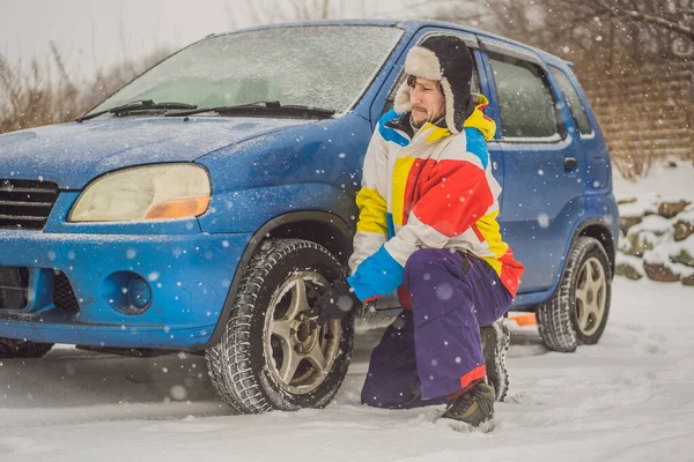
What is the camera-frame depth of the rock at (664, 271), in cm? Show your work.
Edge pixels: (644, 270), (680, 275)
Real span across the view ≈ 36.3 cm
Span in pixels = √((680 − 644)² + (275 − 270)²) = 36 px
Focal length ≈ 1660 px
Depth = focal length × real span ÷ span in pixels = 1660 × 36.3 ÷ 36 = 1673.8 cm
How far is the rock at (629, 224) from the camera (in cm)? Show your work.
Edge pixels: (621, 232), (641, 215)
Real span across the view ≈ 27.8 cm
Span in pixels = √((641 − 621)² + (232 − 215)²) = 26 px
Depth = focal length × real span ÷ span in pixels = 1660 × 27.8 ÷ 26 = 1774.9 cm
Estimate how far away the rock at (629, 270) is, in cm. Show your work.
Edge pixels: (616, 266), (642, 276)
Real span across the view ≈ 29.9 cm
Span in pixels = √((642 − 616)² + (276 − 266)²) = 28 px
Depth = focal length × real span ÷ span in pixels = 1660 × 29.9 ÷ 28 = 1772.6 cm
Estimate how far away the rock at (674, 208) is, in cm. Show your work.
Edge pixels: (658, 206), (691, 203)
Real span across the view ≈ 35.5 cm
Span in pixels = √((691 − 658)² + (206 − 203)²) = 33 px
Depth = focal length × real span ÷ span in pixels = 1660 × 35.5 ÷ 33 = 1785.8 cm
